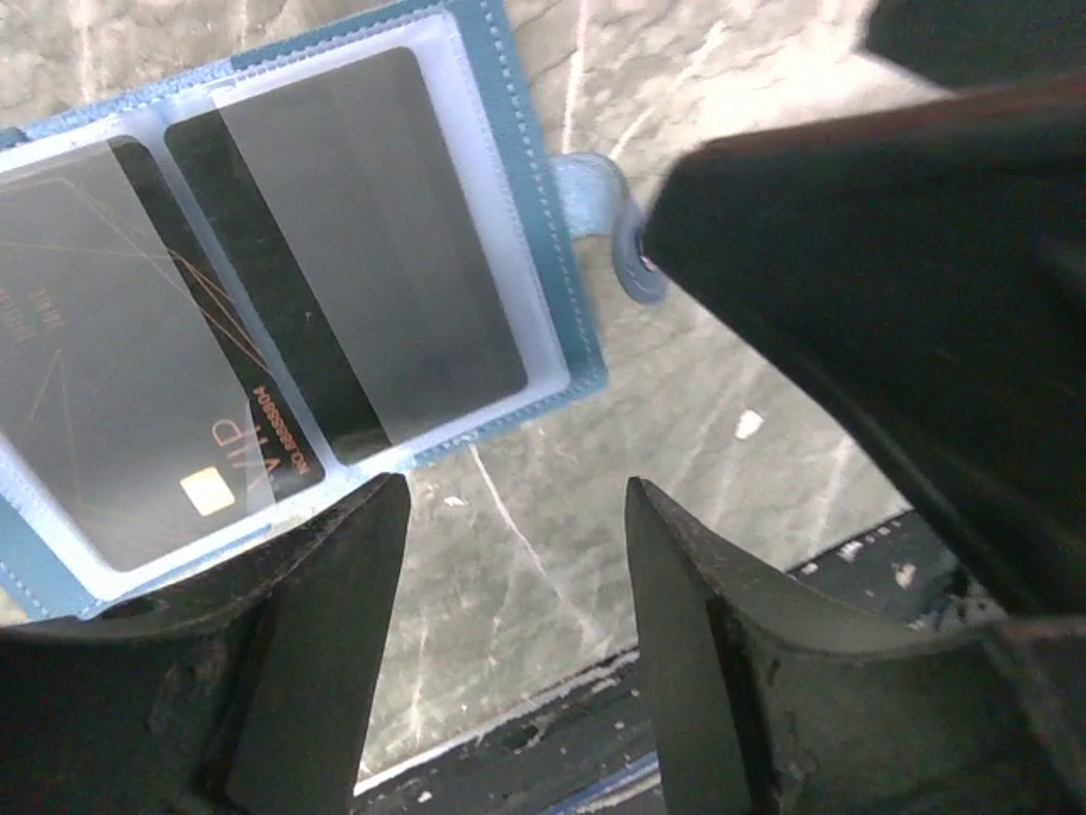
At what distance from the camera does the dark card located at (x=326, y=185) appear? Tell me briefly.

0.146 m.

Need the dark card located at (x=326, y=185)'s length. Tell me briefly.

I'd put the dark card located at (x=326, y=185) at 0.085 m.

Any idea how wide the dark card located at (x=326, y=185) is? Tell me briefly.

My estimate is 0.053 m.

